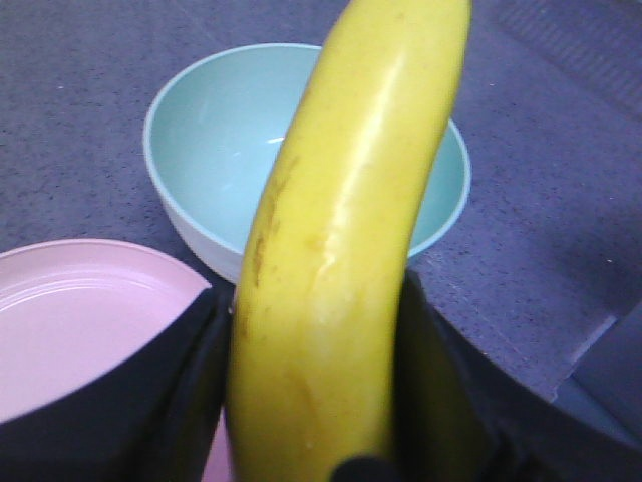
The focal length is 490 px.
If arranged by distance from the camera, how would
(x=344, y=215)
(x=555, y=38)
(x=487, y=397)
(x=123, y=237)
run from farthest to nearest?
(x=555, y=38) → (x=123, y=237) → (x=344, y=215) → (x=487, y=397)

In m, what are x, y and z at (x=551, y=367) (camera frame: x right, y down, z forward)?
(0.154, 0.100, 0.334)

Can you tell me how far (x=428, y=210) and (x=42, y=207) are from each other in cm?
26.9

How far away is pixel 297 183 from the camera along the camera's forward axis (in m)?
0.109

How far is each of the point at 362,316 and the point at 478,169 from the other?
383mm

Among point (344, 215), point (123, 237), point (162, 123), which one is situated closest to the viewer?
point (344, 215)

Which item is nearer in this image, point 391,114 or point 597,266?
point 391,114

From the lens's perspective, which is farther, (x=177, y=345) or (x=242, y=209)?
(x=242, y=209)

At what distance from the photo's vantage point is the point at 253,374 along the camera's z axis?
0.103 m

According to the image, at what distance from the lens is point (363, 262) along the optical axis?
0.343 feet

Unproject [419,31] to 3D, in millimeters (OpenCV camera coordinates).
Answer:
(23, -44, 116)

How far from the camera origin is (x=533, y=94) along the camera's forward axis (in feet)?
1.809

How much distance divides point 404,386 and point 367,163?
1.98 inches

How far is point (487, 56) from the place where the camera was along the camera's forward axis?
59.1 cm

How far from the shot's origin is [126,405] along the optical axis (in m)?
0.073

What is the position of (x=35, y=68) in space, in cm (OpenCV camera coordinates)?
(-25.7, -13.4, 44.5)

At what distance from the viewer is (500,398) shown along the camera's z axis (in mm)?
80

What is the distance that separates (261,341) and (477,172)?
0.388 m

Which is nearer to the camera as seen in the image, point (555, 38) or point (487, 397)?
point (487, 397)

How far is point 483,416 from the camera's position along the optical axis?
0.249 ft

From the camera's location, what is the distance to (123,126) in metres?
0.417

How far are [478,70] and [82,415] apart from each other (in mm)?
577
